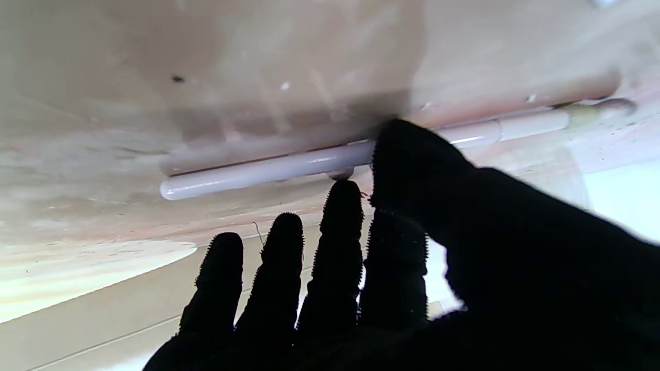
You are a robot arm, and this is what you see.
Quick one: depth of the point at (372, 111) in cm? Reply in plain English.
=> Approximately 8.2 centimetres.
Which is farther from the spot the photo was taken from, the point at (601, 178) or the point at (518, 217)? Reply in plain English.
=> That's the point at (601, 178).
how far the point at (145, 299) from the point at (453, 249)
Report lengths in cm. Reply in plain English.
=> Around 36.1 centimetres.
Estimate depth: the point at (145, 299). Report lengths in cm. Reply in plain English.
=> Maybe 31.7 centimetres.
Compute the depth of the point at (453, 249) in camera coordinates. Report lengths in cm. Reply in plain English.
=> That's 6.1 centimetres.
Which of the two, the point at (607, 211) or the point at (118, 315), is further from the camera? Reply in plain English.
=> The point at (607, 211) is the more distant one.
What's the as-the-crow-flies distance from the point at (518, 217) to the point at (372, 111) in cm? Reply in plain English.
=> Approximately 4.5 centimetres.
